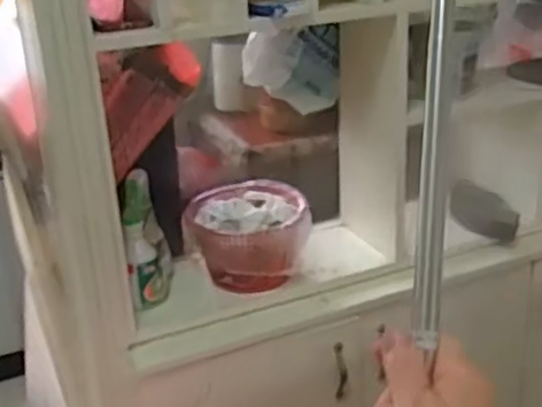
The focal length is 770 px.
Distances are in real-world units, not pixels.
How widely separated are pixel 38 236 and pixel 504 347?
3.216ft

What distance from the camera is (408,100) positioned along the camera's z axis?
1387 mm

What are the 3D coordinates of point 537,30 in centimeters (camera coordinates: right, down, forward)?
(73.4, -47.6, 209.2)

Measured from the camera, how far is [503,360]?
1.639 m

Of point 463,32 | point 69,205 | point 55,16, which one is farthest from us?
point 463,32

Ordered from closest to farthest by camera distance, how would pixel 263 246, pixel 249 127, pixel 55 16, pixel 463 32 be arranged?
pixel 55 16 → pixel 263 246 → pixel 463 32 → pixel 249 127

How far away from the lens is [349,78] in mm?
1530

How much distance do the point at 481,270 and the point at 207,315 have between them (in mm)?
567

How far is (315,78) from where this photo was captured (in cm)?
152.8

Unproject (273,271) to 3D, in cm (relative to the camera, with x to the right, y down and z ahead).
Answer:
(0.5, 12.3, 139.1)

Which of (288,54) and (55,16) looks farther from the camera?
(288,54)

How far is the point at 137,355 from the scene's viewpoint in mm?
1292

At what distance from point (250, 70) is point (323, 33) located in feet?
0.516

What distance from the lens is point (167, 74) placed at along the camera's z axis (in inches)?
55.96

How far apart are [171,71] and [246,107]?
4.724ft

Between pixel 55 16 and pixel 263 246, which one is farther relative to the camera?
pixel 263 246

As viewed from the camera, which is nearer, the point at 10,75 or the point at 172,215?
the point at 10,75

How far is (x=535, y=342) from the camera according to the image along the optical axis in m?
1.707

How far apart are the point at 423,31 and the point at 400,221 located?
35.8 centimetres

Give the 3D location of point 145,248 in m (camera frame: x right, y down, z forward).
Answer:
(-0.216, 0.078, 1.335)

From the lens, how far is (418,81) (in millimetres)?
1391

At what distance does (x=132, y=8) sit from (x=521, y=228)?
36.05 inches

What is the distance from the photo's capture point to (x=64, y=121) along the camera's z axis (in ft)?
3.697
